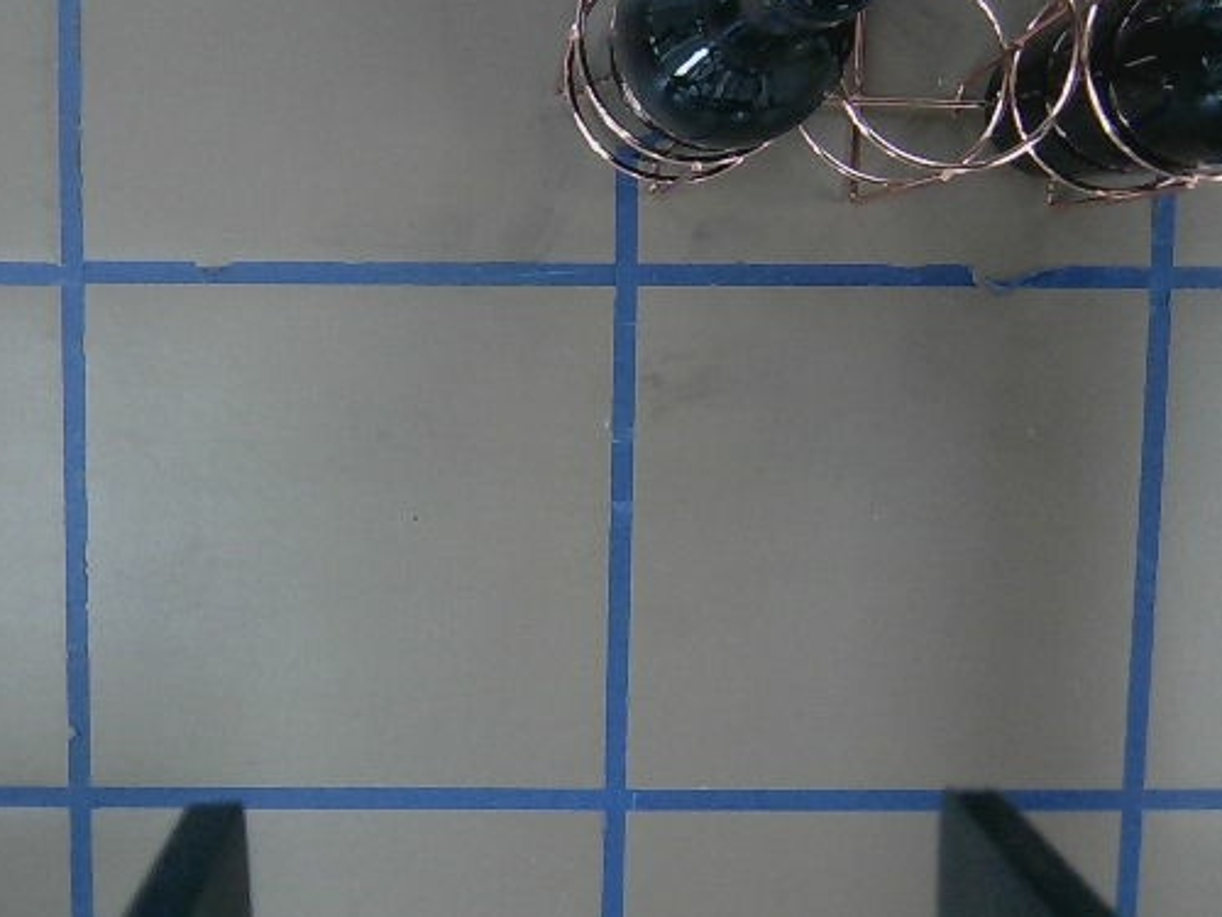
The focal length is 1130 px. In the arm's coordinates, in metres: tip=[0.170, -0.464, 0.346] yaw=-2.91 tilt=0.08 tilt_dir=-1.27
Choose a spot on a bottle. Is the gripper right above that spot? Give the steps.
Bottle: at (731, 30)
Where the gripper would land: (536, 519)
Gap right in the picture: about 0.051 m
Gap up in the picture: about 0.156 m
Picture right, in the arm's axes = (cos(yaw), sin(yaw)) = (cos(-2.91), sin(-2.91)) = (-0.973, -0.230)
Picture up, in the arm's axes = (-sin(yaw), cos(yaw)) = (0.230, -0.973)
Move = gap right * picture right + gap up * picture up = 0.051 * (-0.973, -0.230) + 0.156 * (0.230, -0.973) = (-0.014, -0.164) m
Target = tip + move = (0.170, -0.464) + (-0.014, -0.164) = (0.156, -0.628) m
Distance to move = sqrt((-0.014)^2 + (-0.164)^2) = 0.165 m
Lined up (within 0.02 m)? 0.165 >= 0.02, so no
